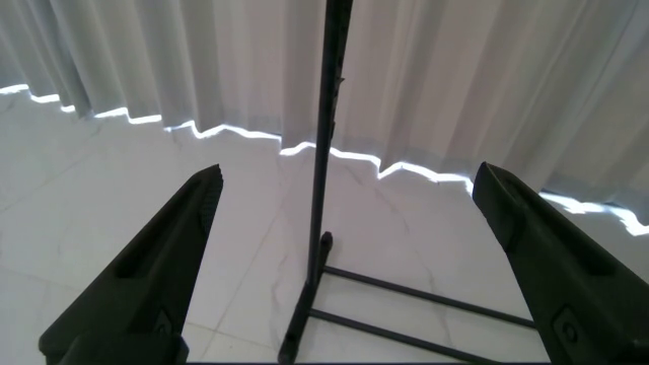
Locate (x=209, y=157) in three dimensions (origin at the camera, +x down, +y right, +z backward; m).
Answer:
(-0.107, -0.455, -1.318)

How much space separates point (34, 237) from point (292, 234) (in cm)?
76.7

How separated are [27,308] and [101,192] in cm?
42.9

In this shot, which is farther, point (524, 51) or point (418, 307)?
point (524, 51)

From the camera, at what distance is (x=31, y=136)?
1.343m

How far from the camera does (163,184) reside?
3.911 feet

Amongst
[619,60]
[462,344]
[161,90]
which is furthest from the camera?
[161,90]

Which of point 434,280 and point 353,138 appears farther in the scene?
point 353,138

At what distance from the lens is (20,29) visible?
1377 mm

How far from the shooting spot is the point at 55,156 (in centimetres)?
126.0

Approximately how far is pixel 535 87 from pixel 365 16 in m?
0.598

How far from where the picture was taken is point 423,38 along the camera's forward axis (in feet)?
3.527

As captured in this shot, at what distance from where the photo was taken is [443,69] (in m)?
1.134

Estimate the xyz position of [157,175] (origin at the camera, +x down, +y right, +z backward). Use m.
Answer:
(-0.032, -0.616, -1.223)

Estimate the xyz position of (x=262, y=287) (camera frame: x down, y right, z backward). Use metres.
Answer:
(0.285, -0.168, -0.908)

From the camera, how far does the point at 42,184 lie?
1.142 metres

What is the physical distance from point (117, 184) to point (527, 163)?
150.1cm

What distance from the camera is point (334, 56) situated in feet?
1.594

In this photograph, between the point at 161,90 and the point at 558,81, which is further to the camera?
the point at 161,90

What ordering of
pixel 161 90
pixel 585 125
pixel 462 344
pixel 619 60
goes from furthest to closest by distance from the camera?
pixel 161 90, pixel 585 125, pixel 619 60, pixel 462 344

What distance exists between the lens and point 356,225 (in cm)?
111.7

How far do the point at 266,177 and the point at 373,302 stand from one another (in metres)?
0.620

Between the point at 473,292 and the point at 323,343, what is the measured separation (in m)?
0.462
